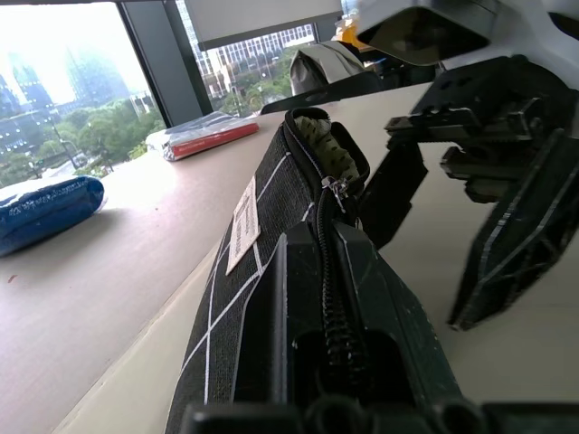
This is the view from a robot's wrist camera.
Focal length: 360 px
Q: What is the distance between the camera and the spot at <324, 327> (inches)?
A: approximately 2.5 inches
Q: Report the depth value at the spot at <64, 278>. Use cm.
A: approximately 31.6 centimetres
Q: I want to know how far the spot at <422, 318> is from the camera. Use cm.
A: approximately 6.8 centimetres
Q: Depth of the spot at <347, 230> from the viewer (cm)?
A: approximately 8.9 centimetres
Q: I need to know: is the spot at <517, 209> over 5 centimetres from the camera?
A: yes
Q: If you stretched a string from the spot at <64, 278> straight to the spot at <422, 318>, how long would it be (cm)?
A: approximately 33.6 centimetres
